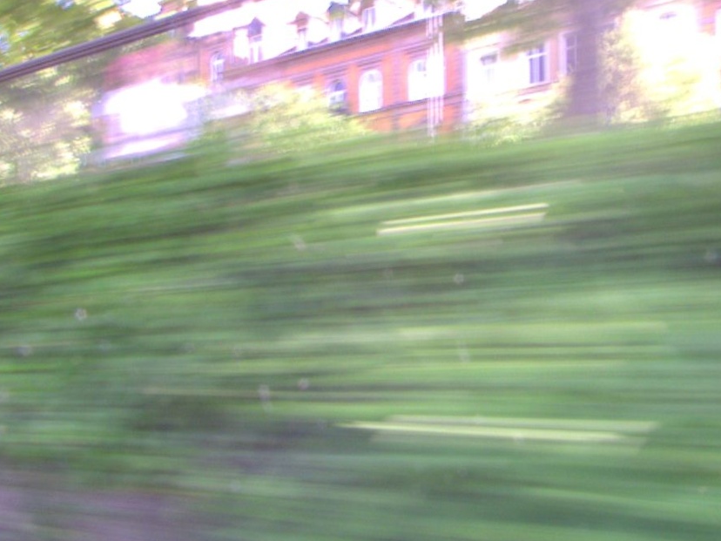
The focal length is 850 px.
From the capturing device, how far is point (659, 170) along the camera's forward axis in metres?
2.16

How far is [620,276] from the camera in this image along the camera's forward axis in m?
2.40

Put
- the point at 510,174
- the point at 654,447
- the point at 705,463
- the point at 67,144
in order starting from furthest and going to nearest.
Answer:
the point at 67,144 > the point at 510,174 > the point at 654,447 > the point at 705,463

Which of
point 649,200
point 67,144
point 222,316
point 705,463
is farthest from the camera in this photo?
point 67,144

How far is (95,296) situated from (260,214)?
27.4 inches

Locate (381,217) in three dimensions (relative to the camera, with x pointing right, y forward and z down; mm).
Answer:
(70, 2724, -155)

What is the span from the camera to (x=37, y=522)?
4104mm

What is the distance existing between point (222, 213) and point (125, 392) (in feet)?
2.46

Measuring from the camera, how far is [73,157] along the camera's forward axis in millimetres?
4095

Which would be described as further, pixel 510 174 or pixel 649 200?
pixel 510 174

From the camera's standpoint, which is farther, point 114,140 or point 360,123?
point 114,140

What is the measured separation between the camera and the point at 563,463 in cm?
180

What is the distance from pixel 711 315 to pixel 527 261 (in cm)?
73

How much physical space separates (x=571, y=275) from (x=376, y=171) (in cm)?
70

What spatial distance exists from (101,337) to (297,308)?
946 millimetres

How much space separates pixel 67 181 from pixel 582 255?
261cm

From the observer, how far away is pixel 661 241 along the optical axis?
2.44 metres

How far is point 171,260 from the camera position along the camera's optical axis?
11.1 ft

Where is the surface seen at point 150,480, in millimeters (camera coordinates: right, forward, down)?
(-855, 3431, 819)

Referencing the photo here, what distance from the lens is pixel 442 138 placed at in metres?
3.14

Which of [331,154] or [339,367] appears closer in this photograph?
[339,367]

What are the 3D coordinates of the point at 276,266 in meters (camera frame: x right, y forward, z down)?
(-0.29, 3.04, -0.01)

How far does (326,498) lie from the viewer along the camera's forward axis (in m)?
2.89
